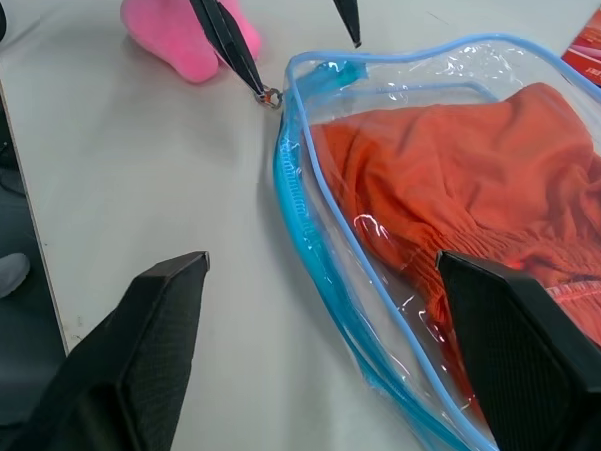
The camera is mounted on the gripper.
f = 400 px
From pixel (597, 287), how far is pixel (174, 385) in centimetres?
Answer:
roughly 18.1 cm
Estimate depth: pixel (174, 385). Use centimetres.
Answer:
Roughly 7.4 cm.
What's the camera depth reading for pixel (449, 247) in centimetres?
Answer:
17.5 cm from the camera.
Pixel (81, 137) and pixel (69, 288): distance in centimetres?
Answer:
Around 11.7 cm.
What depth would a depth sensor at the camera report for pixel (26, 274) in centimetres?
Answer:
It's roughly 80.9 cm from the lens.
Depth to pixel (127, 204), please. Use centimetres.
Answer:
The depth is 22.0 cm.
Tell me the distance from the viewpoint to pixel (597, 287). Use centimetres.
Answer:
Maybe 17.2 cm.
